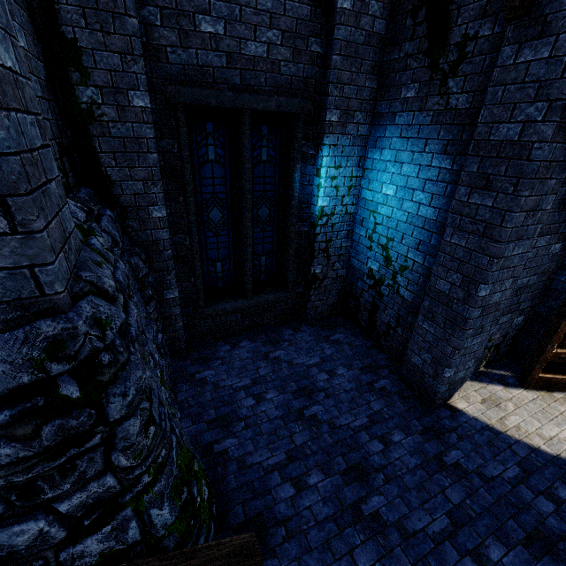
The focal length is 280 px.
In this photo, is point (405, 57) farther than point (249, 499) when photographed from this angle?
Yes

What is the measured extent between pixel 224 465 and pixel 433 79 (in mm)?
6369

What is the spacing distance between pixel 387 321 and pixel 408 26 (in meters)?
5.08

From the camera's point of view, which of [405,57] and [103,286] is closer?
[103,286]

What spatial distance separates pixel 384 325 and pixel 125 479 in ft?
17.0

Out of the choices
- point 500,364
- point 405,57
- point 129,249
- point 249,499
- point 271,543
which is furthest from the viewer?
point 500,364

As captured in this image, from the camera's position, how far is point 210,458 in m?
4.00

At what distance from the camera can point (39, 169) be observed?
163 centimetres

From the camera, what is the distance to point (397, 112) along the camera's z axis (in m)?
4.89

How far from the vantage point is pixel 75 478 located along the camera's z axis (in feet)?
6.25

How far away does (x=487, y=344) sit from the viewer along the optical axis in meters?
5.42

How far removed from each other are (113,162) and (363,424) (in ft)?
17.8

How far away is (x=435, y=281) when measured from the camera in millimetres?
4414

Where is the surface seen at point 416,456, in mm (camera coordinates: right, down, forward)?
(1949, 2545, 4145)

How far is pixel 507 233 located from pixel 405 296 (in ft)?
7.11

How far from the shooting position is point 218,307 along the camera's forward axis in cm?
587

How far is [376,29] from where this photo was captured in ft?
15.2

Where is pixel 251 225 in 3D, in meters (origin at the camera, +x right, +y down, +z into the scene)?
(-0.66, -1.19, 5.91)

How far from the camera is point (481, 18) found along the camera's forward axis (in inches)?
140

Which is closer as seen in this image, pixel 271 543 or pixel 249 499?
pixel 271 543

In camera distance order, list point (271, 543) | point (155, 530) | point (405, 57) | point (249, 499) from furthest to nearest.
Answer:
point (405, 57), point (249, 499), point (271, 543), point (155, 530)

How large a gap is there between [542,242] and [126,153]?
6492 mm

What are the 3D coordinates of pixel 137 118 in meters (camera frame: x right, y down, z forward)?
(-1.97, -2.23, 3.83)
